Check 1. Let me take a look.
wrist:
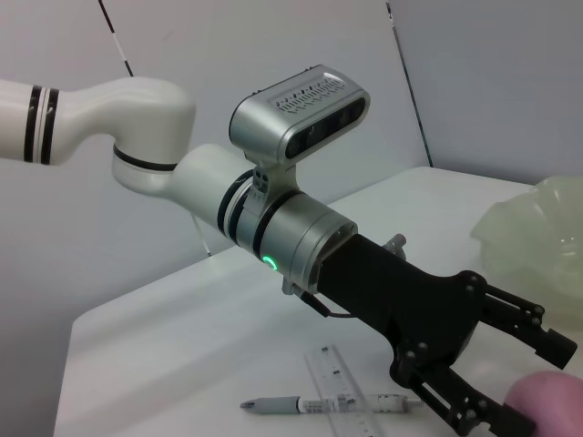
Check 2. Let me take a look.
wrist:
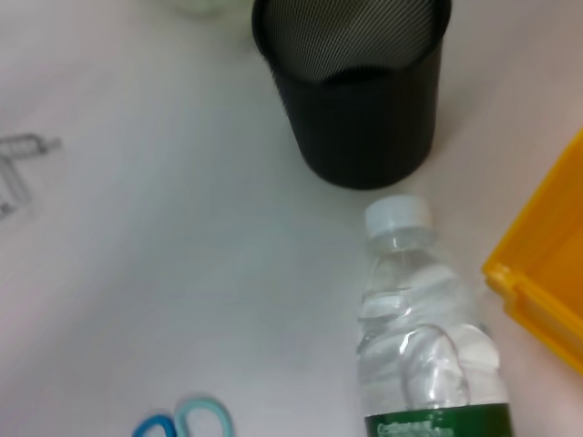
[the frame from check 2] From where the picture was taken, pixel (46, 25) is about 0.40 m away.
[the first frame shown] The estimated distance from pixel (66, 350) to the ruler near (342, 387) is 0.56 m.
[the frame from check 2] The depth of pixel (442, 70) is 0.33 m.
